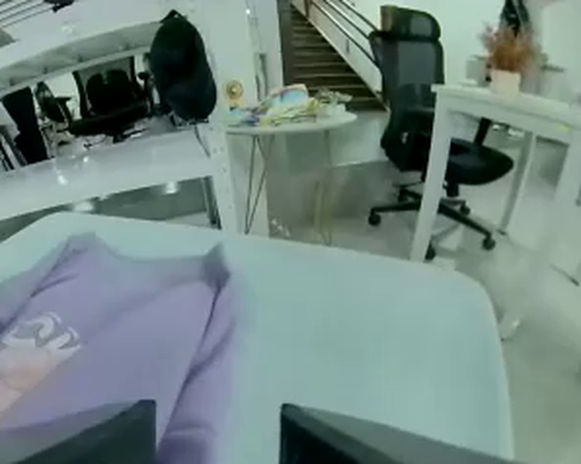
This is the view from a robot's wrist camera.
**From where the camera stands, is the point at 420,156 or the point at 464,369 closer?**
the point at 464,369

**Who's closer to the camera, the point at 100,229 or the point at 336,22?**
the point at 100,229

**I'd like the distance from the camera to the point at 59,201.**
683 millimetres

